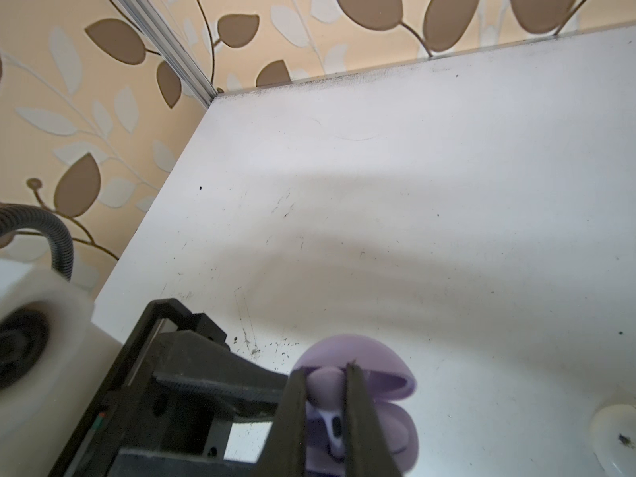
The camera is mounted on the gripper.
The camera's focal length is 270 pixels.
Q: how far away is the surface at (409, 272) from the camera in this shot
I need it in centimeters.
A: 27.8 centimetres
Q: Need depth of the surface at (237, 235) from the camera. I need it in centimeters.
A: 39.9 centimetres
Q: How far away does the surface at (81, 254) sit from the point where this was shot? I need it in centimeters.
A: 50.1 centimetres
